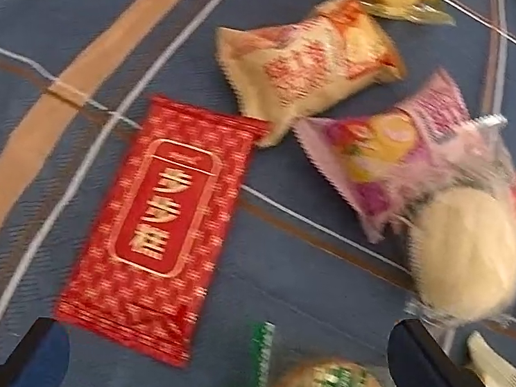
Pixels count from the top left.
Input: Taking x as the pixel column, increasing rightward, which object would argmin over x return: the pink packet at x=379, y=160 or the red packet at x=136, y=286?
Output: The red packet
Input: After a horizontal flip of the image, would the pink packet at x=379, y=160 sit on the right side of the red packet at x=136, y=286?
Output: No
